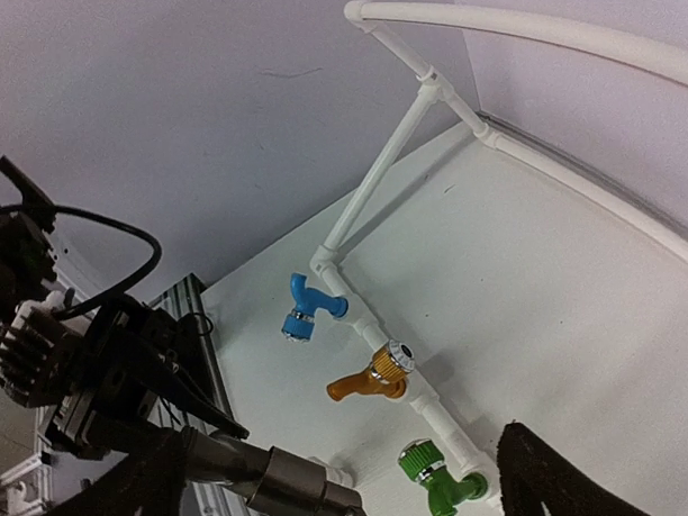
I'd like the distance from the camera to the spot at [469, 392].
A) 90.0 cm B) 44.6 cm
B
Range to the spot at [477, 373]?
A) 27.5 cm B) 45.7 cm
B
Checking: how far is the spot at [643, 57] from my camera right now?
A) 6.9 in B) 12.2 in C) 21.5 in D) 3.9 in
A
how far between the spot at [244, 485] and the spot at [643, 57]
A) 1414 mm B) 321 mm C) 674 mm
B
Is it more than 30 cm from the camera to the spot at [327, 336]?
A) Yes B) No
A
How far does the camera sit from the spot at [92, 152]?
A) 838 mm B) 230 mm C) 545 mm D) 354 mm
C
